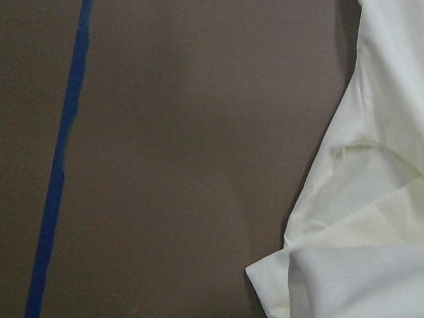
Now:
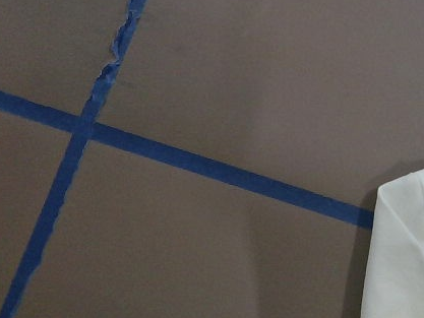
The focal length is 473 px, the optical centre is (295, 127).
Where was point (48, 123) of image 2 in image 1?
out of view
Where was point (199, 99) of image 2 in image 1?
out of view
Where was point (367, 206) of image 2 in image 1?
out of view
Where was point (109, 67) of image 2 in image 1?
out of view
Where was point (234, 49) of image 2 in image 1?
out of view
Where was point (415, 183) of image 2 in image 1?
out of view
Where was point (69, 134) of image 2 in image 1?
out of view
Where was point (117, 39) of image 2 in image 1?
out of view
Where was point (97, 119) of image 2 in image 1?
out of view
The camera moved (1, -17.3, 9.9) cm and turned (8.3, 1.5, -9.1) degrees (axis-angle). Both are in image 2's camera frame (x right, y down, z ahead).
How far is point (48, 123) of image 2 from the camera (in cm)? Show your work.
In image 1: out of view, so can't triangulate
Depth by eye: about 25.9 cm
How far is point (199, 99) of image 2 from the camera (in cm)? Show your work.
In image 1: out of view, so can't triangulate
Depth by eye: about 27.0 cm
